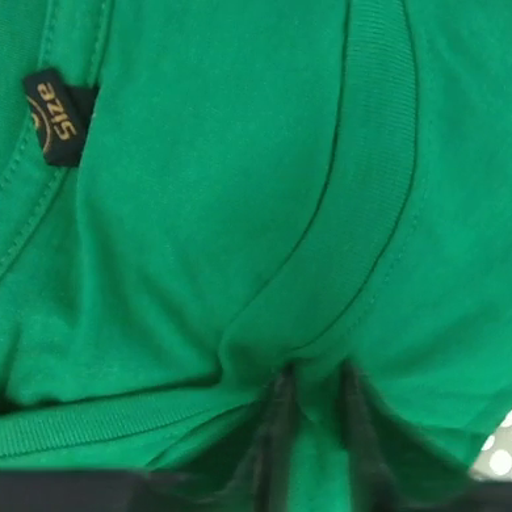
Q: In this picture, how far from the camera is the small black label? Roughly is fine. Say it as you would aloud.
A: ten centimetres
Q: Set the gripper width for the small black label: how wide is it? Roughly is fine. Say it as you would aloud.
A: one centimetre
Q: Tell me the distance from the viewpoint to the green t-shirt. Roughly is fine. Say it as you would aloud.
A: eleven centimetres
